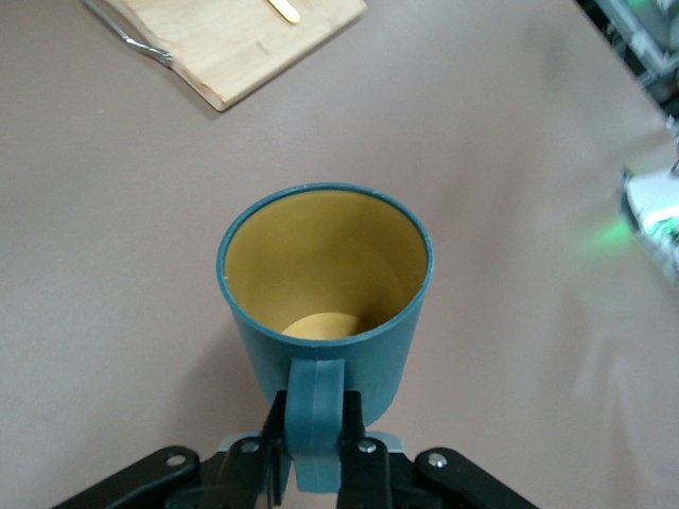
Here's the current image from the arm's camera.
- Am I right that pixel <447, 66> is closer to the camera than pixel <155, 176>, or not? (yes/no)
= No.
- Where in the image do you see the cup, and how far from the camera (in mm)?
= <325, 284>, 212 mm
